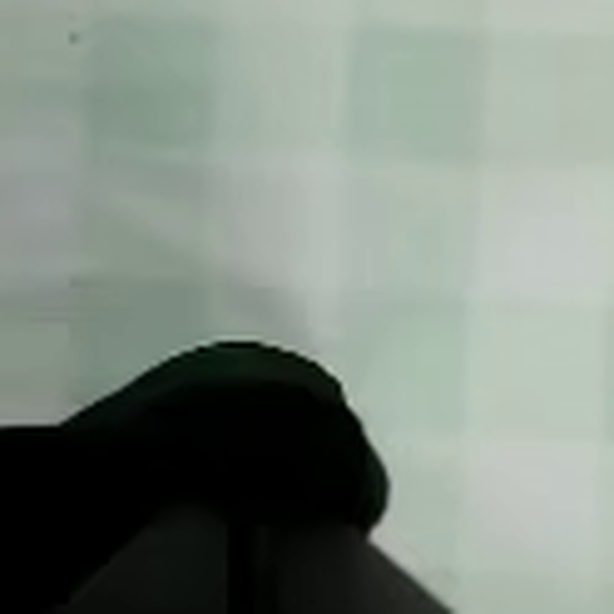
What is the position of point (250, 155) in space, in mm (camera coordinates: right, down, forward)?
(-18, -48, 355)

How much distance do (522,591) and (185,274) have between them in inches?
5.57

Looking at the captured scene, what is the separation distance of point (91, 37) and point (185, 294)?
0.088 meters

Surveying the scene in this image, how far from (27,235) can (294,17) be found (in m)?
0.109

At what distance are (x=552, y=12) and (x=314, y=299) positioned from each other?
0.385 feet

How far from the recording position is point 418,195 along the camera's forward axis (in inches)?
14.03

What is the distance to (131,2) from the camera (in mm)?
356

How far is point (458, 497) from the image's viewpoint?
354 mm

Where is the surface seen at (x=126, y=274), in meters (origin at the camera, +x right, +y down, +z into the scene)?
(-0.057, -0.010, 0.353)

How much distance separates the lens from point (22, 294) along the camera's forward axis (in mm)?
352

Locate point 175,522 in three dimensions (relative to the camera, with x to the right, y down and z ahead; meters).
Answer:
(-0.019, 0.031, 0.164)

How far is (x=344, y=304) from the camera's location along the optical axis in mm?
355

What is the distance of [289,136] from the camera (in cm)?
35.6

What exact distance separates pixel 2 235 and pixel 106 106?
5.2 cm

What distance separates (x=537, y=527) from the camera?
35.4cm

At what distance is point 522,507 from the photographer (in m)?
0.354

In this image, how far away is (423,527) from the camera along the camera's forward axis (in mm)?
354
